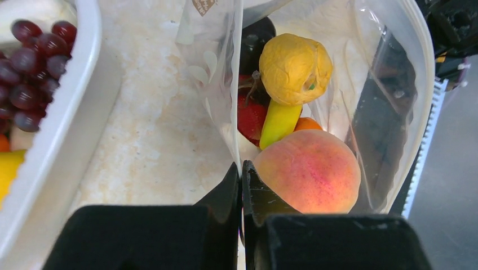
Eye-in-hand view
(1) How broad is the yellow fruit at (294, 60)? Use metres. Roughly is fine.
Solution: 0.06 m.
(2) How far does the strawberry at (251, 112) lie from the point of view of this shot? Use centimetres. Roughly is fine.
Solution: 23 cm.
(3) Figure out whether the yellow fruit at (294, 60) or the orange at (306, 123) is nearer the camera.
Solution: The yellow fruit.
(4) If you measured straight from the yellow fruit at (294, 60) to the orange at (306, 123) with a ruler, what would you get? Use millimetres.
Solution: 60 mm.
